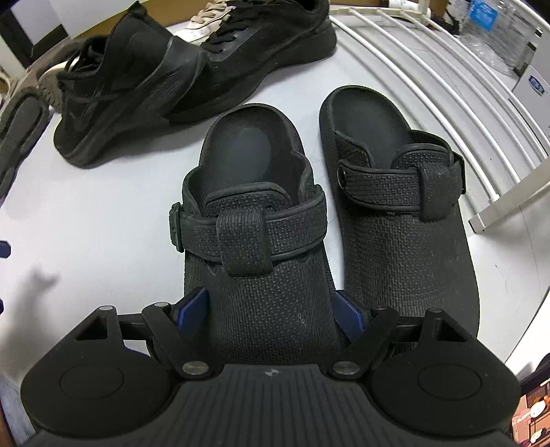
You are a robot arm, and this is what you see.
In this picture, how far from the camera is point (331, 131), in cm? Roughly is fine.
22 centimetres
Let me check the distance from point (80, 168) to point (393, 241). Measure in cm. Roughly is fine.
41 centimetres
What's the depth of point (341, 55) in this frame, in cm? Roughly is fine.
31 centimetres
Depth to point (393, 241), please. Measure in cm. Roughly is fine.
15 centimetres
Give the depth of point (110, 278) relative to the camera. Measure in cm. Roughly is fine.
23 centimetres
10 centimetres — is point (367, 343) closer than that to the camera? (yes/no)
Yes
